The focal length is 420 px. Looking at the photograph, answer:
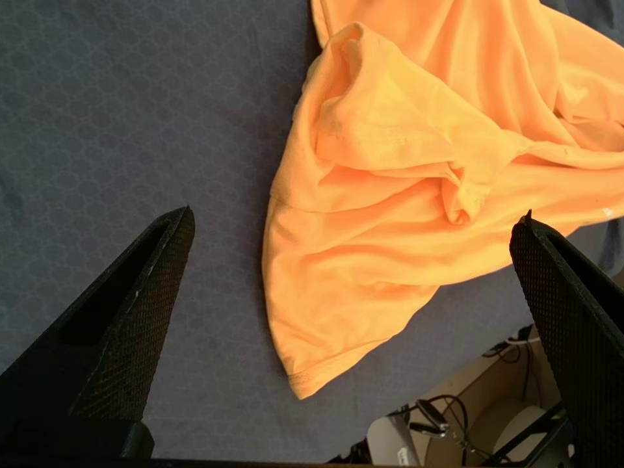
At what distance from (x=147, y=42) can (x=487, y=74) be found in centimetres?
21.4

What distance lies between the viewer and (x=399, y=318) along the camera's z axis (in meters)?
0.264

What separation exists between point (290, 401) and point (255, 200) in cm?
12.6

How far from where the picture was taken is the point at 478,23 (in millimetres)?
267

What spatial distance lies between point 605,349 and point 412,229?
18.7 cm

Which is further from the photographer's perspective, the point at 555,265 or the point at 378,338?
the point at 378,338

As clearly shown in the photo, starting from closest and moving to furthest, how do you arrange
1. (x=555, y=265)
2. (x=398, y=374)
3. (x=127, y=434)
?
(x=127, y=434) < (x=555, y=265) < (x=398, y=374)

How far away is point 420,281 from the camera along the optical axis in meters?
0.265

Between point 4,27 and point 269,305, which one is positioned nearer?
point 4,27

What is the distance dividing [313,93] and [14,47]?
121 millimetres

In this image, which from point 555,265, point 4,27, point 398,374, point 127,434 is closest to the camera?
point 127,434

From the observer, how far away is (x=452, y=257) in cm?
27.9

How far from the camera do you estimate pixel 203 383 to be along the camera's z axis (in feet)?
0.713

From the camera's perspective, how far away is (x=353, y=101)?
0.690 ft

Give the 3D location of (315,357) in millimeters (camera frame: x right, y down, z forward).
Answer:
(2, 69, 237)

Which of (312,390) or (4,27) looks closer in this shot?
(4,27)

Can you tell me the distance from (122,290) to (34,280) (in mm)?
102

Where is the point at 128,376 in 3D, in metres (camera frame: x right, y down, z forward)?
(-0.036, 0.028, 0.083)

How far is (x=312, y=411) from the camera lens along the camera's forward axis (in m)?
0.270

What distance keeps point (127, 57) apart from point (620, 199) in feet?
1.362

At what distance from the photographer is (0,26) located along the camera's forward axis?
151 mm

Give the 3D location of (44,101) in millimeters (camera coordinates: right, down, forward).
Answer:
(-100, -49, 161)

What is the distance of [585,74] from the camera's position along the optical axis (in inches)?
12.92
